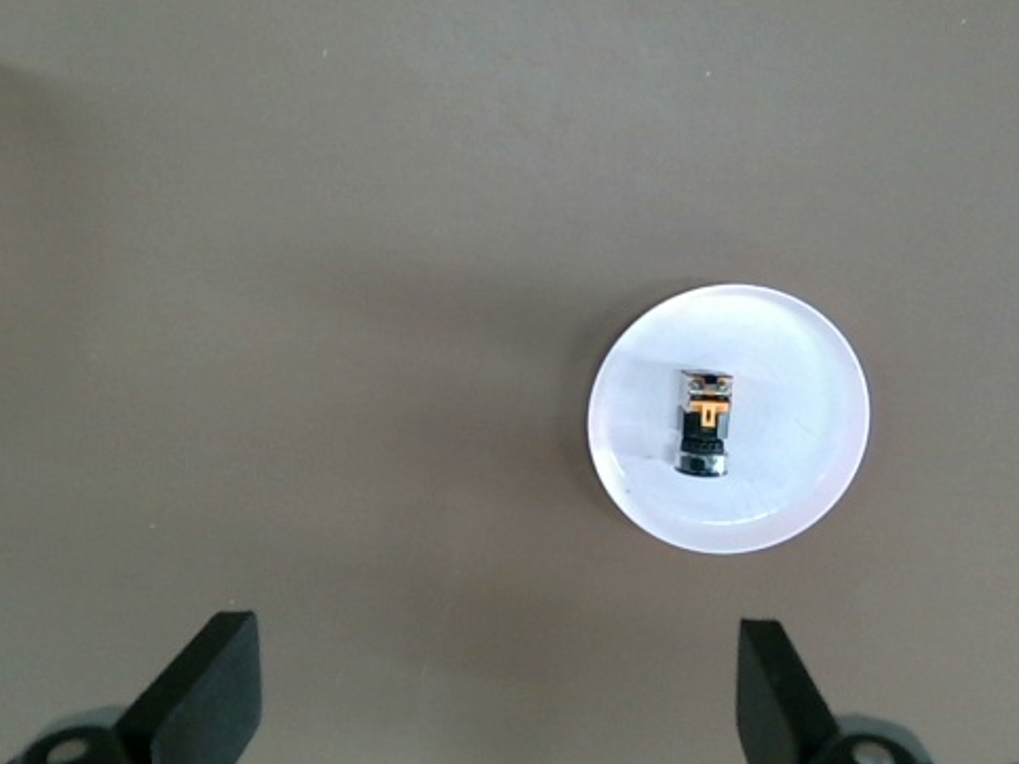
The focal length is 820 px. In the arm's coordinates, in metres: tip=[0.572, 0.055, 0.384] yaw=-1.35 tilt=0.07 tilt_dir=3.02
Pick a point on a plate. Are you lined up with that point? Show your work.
Plate: pixel (806, 465)
Where the gripper would land: (550, 327)
Offset right in the image ≈ 0.174 m
Offset up in the image ≈ -0.096 m
Image right, in the arm's axes = (cos(yaw), sin(yaw)) = (cos(-1.35), sin(-1.35)) = (0.219, -0.976)
Image up, in the arm's axes = (-sin(yaw), cos(yaw)) = (0.976, 0.219)
Move = offset right × image right + offset up × image up = 0.174 × (0.219, -0.976) + (-0.096) × (0.976, 0.219) = (-0.056, -0.191) m
New position = tip + move = (0.572, 0.055) + (-0.056, -0.191) = (0.516, -0.136) m
Distance to move = √((-0.056)² + (-0.191)²) = 0.199 m
Lined up (within 0.02 m)? 0.199 ≥ 0.02, so no
